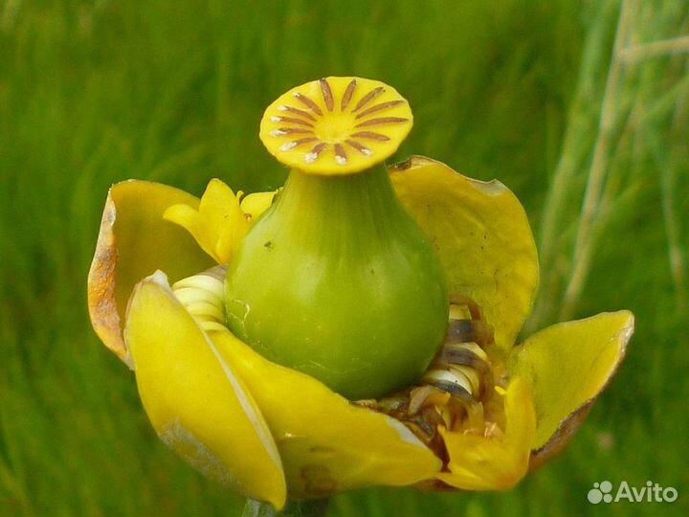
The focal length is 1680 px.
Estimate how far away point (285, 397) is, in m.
0.13
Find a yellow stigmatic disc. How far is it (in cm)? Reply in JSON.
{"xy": [335, 124], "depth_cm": 13.5}
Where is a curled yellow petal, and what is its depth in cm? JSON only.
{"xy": [199, 396], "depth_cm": 12.7}
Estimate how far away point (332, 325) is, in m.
0.13
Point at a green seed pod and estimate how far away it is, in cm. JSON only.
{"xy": [340, 276], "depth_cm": 13.3}
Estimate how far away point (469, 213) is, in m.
0.16
